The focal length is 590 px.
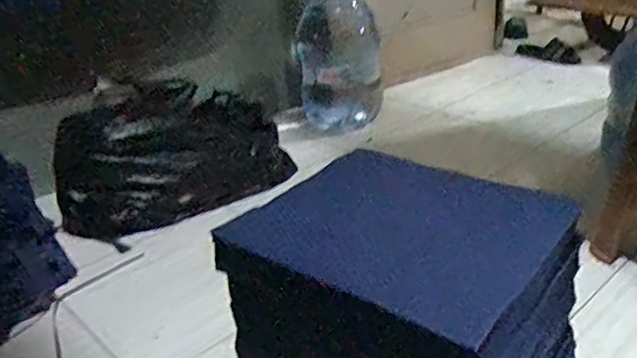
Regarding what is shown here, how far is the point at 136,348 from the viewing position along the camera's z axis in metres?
1.011

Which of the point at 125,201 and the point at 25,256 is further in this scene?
the point at 125,201

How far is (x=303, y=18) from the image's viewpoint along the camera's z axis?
1.593 metres

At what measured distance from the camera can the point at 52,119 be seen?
1166 mm

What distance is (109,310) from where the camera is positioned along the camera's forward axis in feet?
3.633

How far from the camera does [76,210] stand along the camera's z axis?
1332mm

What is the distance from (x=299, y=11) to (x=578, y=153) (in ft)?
2.715

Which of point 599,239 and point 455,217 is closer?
point 455,217

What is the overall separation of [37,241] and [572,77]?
1.592 metres

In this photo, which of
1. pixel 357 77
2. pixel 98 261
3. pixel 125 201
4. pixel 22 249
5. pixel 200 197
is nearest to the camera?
pixel 22 249

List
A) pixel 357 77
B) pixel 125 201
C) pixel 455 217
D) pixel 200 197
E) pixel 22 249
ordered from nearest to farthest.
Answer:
pixel 455 217
pixel 22 249
pixel 125 201
pixel 200 197
pixel 357 77

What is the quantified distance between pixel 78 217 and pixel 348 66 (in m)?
0.793

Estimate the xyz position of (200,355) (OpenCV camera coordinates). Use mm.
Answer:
(-182, 277, 957)

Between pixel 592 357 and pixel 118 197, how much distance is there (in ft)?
3.271

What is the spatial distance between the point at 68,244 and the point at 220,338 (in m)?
0.516

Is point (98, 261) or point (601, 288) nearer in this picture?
point (601, 288)

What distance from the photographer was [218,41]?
54.30 inches

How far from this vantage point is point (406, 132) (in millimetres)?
1602

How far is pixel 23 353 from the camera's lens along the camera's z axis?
39.65 inches

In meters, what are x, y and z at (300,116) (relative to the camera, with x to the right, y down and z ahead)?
(-0.049, -0.178, 1.691)

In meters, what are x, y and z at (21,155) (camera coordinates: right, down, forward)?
(-0.601, -0.049, 1.271)

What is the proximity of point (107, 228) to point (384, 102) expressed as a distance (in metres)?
0.812

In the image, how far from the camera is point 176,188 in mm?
1419
